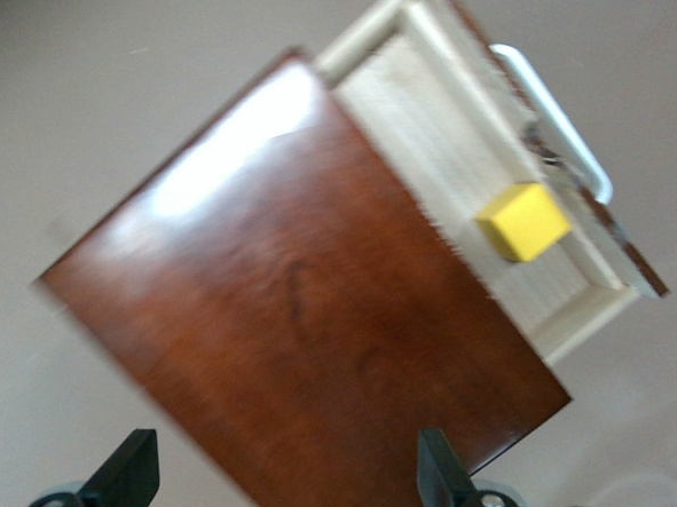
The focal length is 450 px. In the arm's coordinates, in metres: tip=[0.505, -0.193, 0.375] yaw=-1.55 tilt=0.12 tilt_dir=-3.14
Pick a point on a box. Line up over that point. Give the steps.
Box: pixel (311, 332)
Where the gripper would land: (300, 314)
Gap right in the picture ≈ 0.008 m
Gap up in the picture ≈ -0.015 m
Picture right, in the arm's axes = (cos(yaw), sin(yaw)) = (cos(-1.55), sin(-1.55)) = (0.021, -1.000)
Picture up, in the arm's axes = (-sin(yaw), cos(yaw)) = (1.000, 0.021)
Move = gap right × picture right + gap up × picture up = 0.008 × (0.021, -1.000) + (-0.015) × (1.000, 0.021) = (-0.015, -0.008) m
Target = tip + move = (0.505, -0.193) + (-0.015, -0.008) = (0.490, -0.201) m
Length of the move = √((-0.015)² + (-0.008)²) = 0.017 m
Lined up before the move (within 0.02 m)? 0.017 < 0.02, so yes
